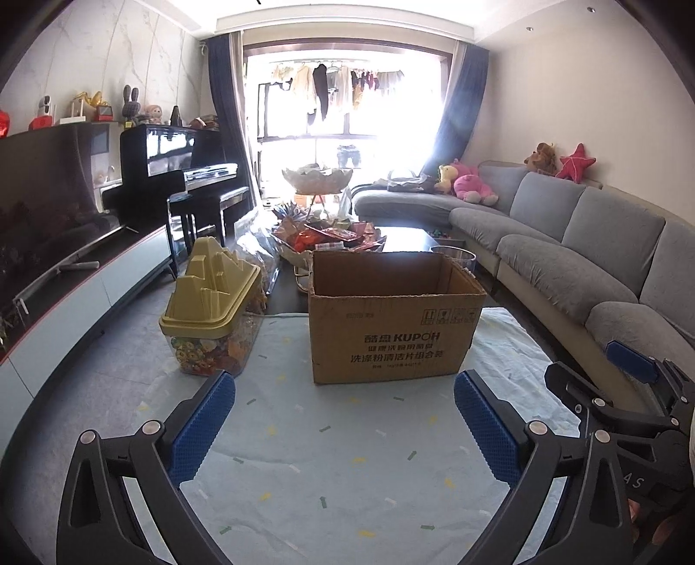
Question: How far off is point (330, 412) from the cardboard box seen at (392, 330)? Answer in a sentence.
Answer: It comes to 13.5 cm.

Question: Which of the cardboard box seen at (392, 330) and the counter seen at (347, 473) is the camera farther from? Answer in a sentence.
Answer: It's the cardboard box.

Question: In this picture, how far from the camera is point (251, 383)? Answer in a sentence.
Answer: Point (251, 383) sits about 36.5 cm away.

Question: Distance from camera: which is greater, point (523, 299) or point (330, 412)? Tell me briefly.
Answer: Point (523, 299), by depth.

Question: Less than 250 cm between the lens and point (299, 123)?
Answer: no

